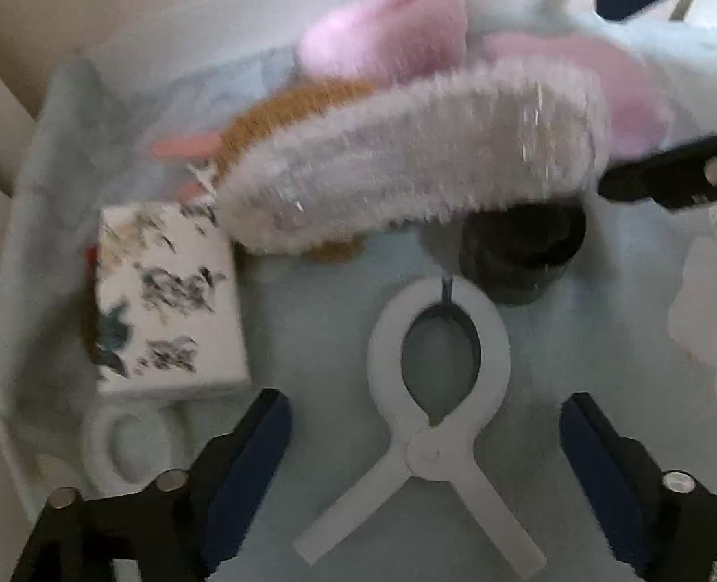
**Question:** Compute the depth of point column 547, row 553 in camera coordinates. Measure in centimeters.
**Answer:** I'd estimate 11.2 centimeters.

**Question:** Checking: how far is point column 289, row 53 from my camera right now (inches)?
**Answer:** Looks like 8.8 inches.

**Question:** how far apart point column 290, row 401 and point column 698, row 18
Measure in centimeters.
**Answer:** roughly 37.3 centimeters

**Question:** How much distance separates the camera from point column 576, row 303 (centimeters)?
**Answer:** About 14.6 centimeters from the camera.

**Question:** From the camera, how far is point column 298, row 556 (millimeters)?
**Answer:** About 123 millimeters.

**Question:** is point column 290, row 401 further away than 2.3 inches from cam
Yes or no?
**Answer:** yes

